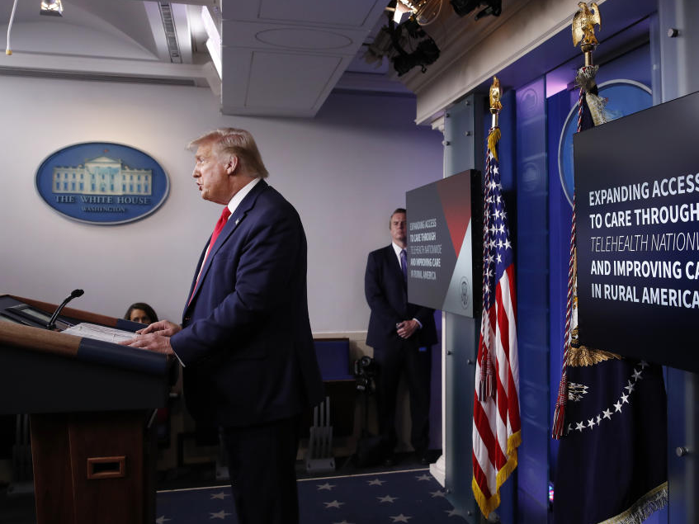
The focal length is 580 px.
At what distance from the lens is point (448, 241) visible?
2838mm

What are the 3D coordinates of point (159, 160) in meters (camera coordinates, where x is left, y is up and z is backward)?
(1.37, 0.73, -4.22)

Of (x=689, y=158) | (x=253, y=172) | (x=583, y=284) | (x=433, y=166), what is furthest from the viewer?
(x=433, y=166)

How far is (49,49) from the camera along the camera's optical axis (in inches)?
155

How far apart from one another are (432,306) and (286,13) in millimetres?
1576

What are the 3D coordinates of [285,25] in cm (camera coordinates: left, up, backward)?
(28, 105, -258)

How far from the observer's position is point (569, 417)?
1.72 m

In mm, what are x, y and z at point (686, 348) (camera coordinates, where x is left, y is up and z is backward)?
(-769, -198, -1305)

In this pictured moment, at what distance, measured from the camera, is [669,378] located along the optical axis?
1.55 m

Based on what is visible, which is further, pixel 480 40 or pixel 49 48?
pixel 49 48

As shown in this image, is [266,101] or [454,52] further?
[266,101]

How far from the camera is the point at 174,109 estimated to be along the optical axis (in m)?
4.26

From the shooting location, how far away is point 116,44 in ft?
13.1

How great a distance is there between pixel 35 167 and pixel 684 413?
162 inches

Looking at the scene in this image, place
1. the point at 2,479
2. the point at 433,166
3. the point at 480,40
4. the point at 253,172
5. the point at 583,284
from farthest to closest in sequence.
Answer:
the point at 433,166
the point at 2,479
the point at 480,40
the point at 253,172
the point at 583,284

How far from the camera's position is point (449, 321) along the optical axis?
320cm

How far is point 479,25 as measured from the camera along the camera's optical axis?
8.57ft

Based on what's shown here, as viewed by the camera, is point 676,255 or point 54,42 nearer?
point 676,255

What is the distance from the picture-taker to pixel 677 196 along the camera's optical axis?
4.32 feet

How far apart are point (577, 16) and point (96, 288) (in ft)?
11.7

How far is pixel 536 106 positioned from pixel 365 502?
2328 mm

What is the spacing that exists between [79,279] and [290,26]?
251 cm

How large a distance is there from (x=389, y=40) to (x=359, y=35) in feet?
1.58
